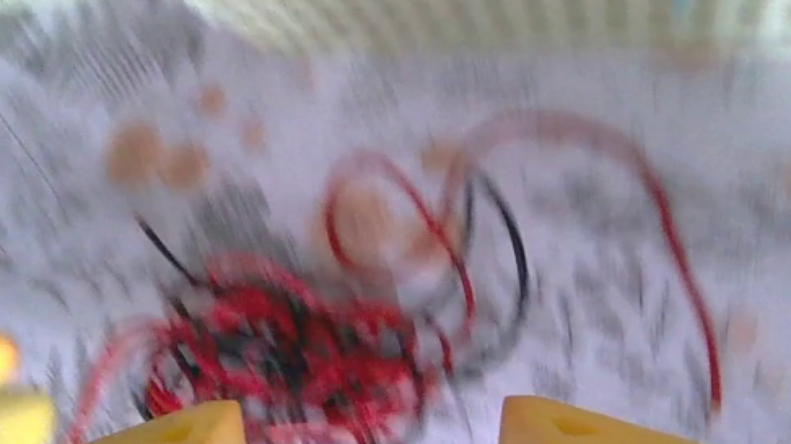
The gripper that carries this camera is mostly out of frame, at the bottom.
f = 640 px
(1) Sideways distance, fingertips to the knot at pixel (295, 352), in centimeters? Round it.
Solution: left 3 cm
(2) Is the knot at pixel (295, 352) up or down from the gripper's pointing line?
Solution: down
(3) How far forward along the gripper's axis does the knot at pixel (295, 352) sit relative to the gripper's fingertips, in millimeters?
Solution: 148 mm
